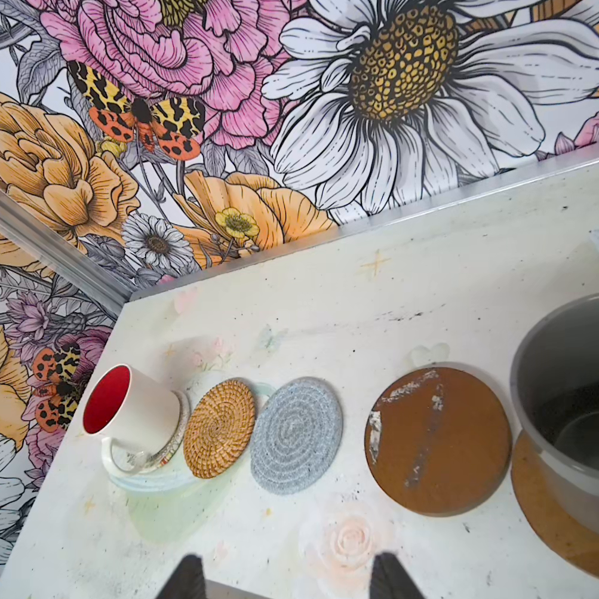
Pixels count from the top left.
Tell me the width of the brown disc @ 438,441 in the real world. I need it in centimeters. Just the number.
10.7
